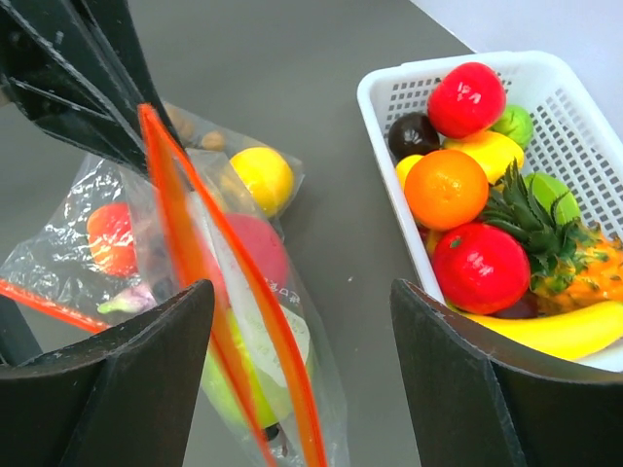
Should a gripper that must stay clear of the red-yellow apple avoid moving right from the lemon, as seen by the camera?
no
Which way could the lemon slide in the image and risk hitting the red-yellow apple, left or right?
left
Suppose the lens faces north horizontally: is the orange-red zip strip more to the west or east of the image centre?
west
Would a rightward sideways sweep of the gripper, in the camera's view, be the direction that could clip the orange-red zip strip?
no
